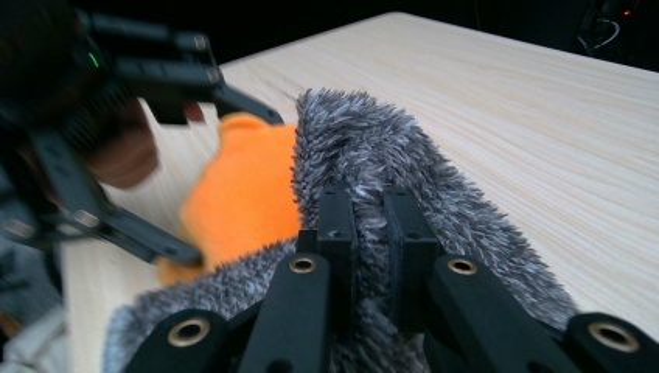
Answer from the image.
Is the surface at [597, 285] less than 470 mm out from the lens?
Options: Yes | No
Yes
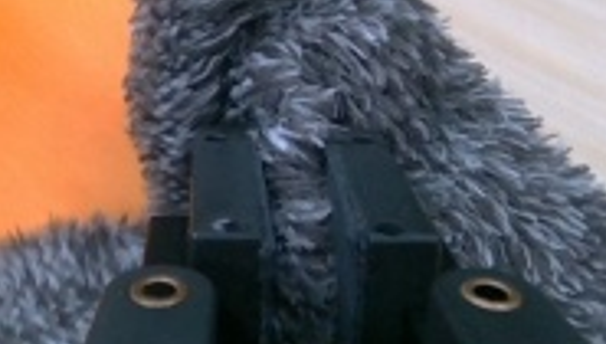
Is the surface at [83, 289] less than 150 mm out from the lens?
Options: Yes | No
Yes
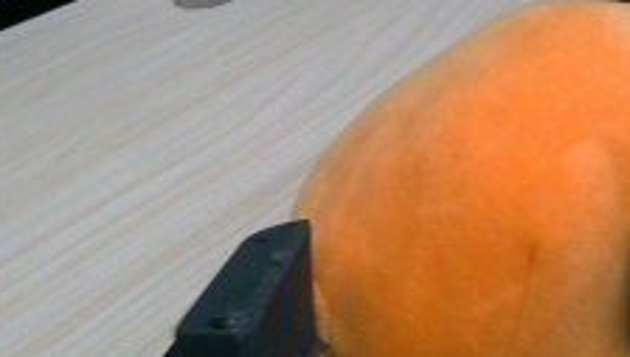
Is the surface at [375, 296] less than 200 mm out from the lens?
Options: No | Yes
Yes
